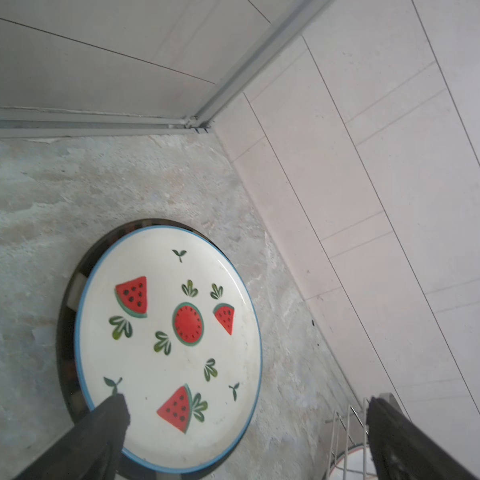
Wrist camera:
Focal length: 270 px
Is the claw hovering to the left of the watermelon slice @ x=130, y=291?
A: No B: Yes
A
Could the fingertips reach the plate @ x=168, y=334 by traveling at most 0.4 metres in a straight line?
A: Yes B: No
A
Would the fingertips go beyond being level with the watermelon slice @ x=130, y=291 if the gripper moved 0.072 metres the way it points?
A: Yes B: No
B
